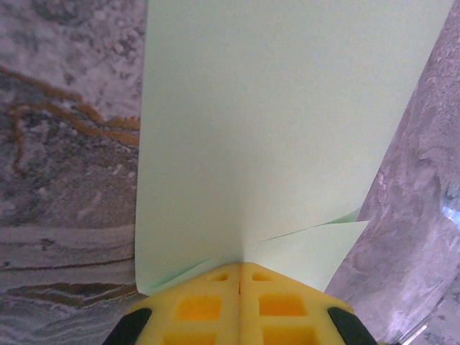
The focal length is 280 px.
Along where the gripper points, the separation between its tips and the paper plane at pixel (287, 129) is 0.007 metres.
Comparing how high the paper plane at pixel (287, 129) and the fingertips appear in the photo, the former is higher.
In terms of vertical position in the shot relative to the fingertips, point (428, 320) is further down.
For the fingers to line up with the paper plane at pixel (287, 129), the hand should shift 0.014 metres right.
